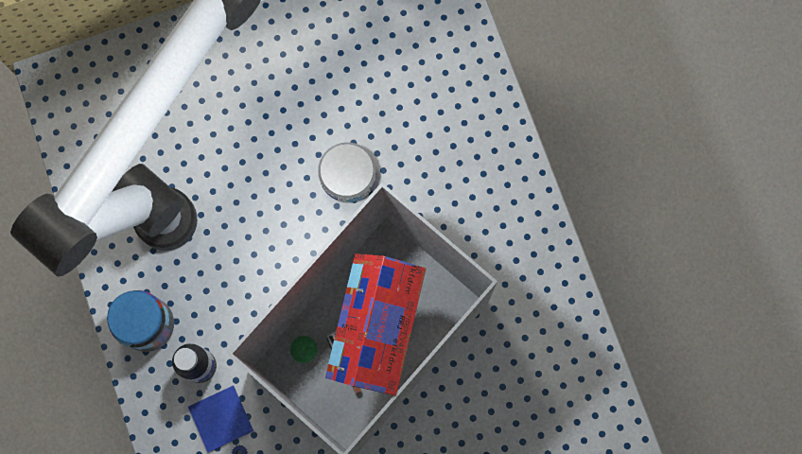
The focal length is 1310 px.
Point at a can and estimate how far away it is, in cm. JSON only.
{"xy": [347, 172], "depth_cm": 191.2}
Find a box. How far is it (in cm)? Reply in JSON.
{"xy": [375, 323], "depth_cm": 165.2}
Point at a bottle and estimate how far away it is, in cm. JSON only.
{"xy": [194, 363], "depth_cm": 177.7}
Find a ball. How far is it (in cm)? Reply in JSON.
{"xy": [304, 349], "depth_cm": 185.8}
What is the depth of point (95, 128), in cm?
196.5
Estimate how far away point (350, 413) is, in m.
1.880
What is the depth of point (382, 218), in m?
1.913
